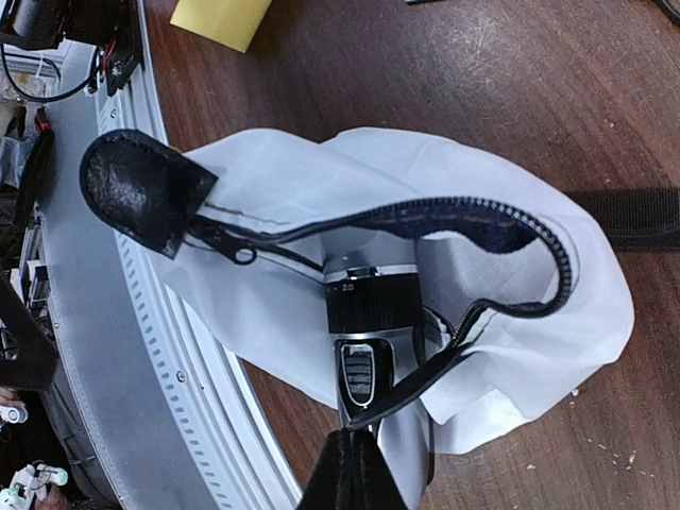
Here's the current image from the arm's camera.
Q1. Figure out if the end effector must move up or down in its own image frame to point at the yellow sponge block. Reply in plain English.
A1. Nudge it up.

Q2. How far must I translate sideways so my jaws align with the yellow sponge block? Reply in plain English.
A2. 0.074 metres to the left, roughly.

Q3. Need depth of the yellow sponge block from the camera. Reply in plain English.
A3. Estimated at 0.185 metres.

